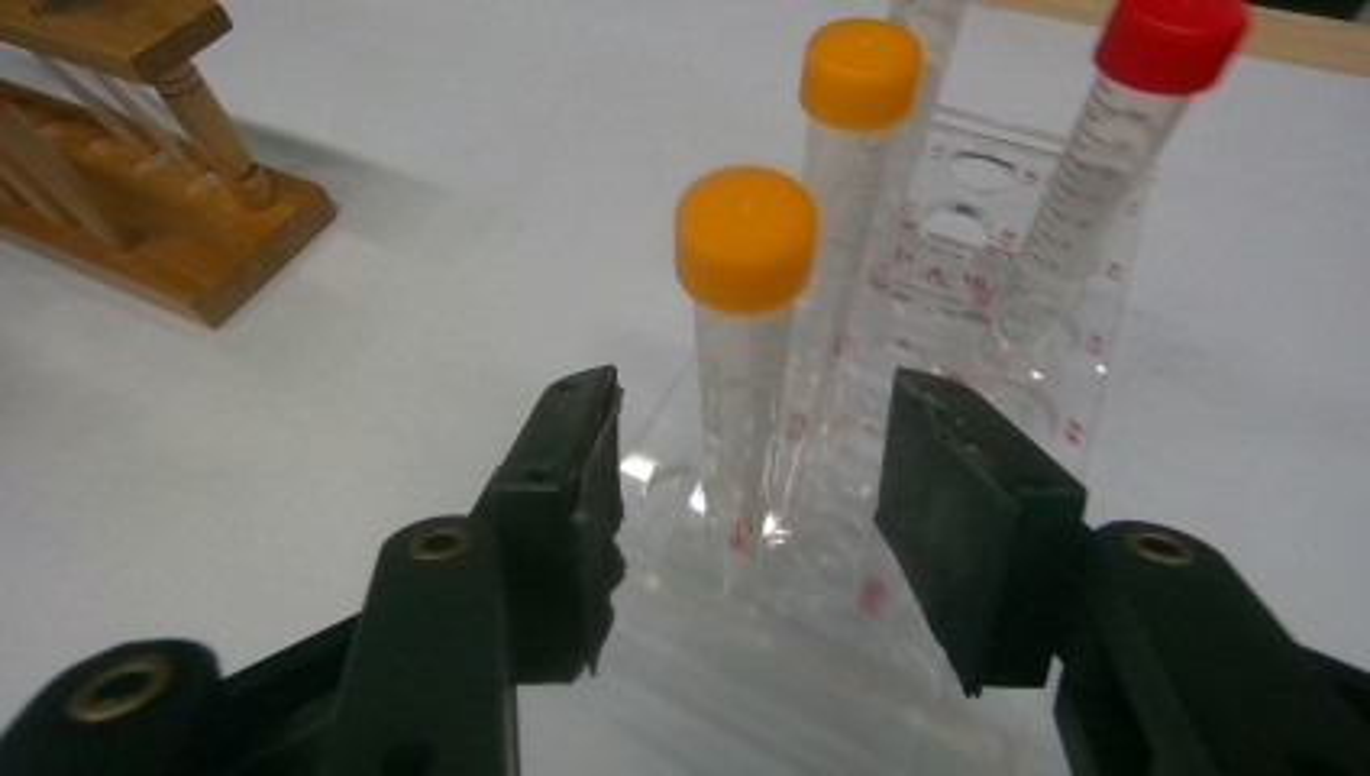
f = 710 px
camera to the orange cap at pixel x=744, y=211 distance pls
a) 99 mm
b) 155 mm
a
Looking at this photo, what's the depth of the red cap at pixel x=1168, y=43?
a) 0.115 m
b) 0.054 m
a
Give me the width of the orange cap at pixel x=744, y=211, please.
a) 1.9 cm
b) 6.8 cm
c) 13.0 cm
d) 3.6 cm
a
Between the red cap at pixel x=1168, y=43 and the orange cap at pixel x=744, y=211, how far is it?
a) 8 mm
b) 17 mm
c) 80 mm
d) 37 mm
c
